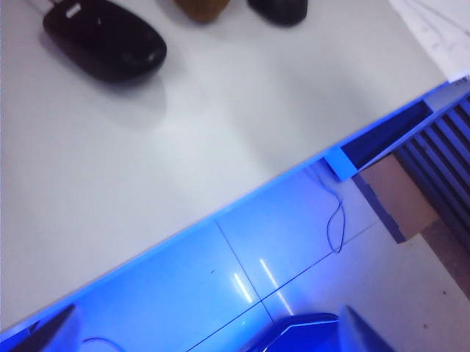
Q1. wrist camera: gripper needs up or down to point at the upside-down mouse seen at <106, 48>?
A1. Up

Q2. The upside-down mouse seen at <106, 48> left of the gripper? (Y/N)
A2. Y

Q3. How far forward until the jaws are level with the upside-down mouse seen at <106, 48>?
A3. 21 cm

